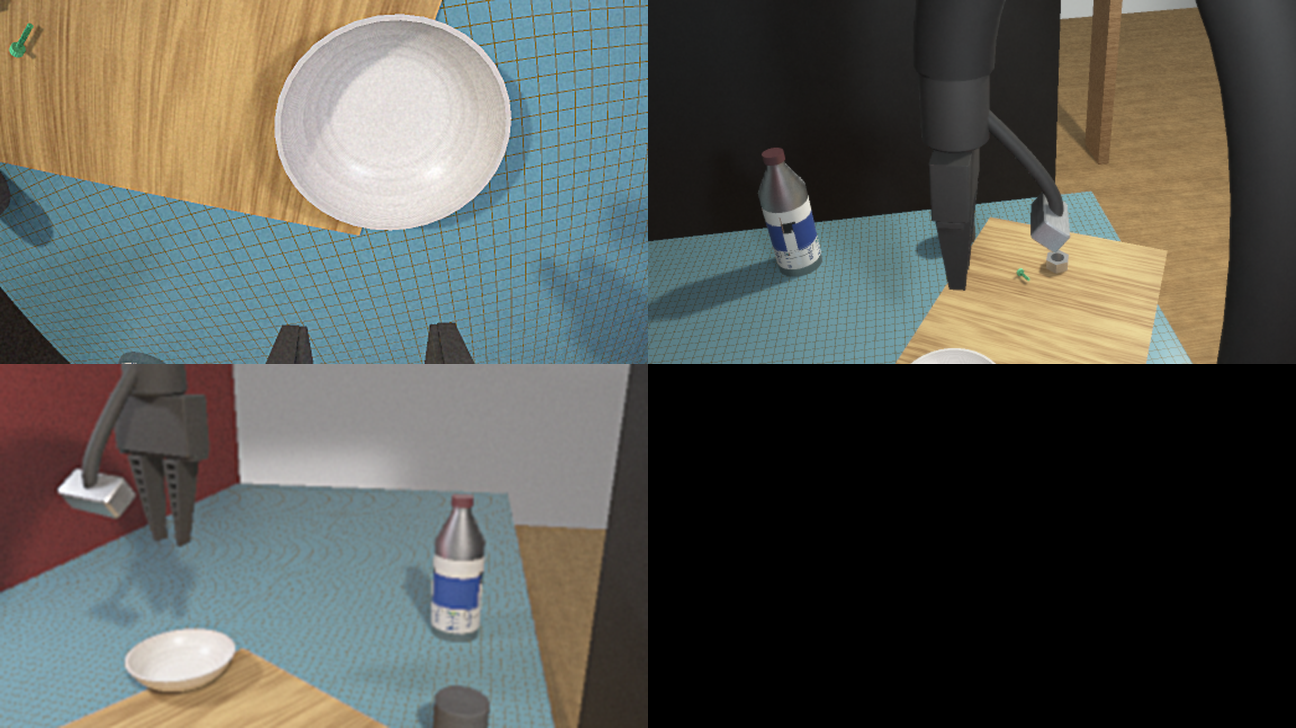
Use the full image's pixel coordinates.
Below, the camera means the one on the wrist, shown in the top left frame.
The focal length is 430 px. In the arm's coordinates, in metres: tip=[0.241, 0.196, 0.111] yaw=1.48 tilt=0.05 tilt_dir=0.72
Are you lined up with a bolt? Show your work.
Bolt: at (18, 46)
Going straight down, the gripper lands at: (354, 88)
Gap right in the image ≈ -0.220 m
Gap up in the image ≈ 0.057 m
Image right, in the arm's axes = (cos(yaw), sin(yaw)) = (cos(1.48), sin(1.48)) = (0.091, 0.996)
Image up, in the arm's axes = (-sin(yaw), cos(yaw)) = (-0.996, 0.091)
Move = gap right * image right + gap up * image up = -0.220 * (0.091, 0.996) + 0.057 * (-0.996, 0.091) = (-0.077, -0.214) m
Goal = tip + move = (0.241, 0.196) + (-0.077, -0.214) = (0.164, -0.018) m
Length of the move = sqrt((-0.077)^2 + (-0.214)^2) = 0.227 m
Lined up (within 0.02 m)? 0.227 >= 0.02, so no
